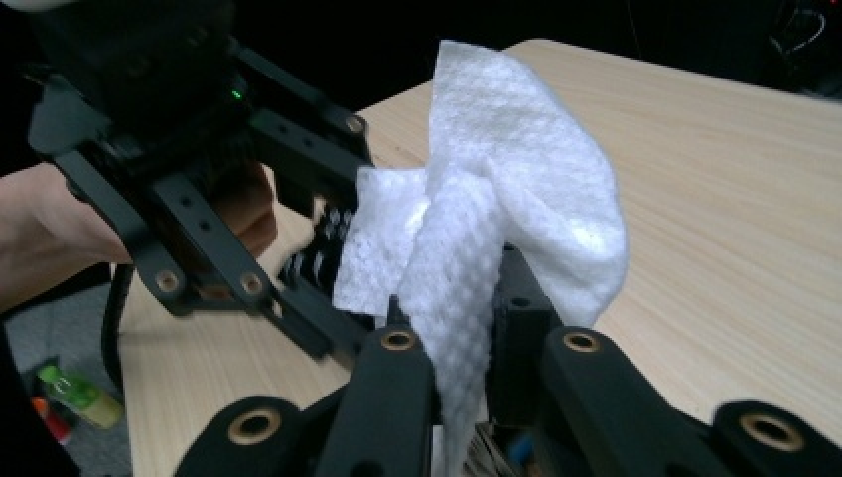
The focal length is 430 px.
Could you figure out which of the bottle at 76,396 and the tissue at 497,209 is farther away?
Answer: the bottle
How long is the bottle at 76,396 at its longest point, in centimetres?
Answer: 19.5 cm
Between the tissue at 497,209 and the bottle at 76,396, what's the distance, in centimetres?
Answer: 118.0 cm
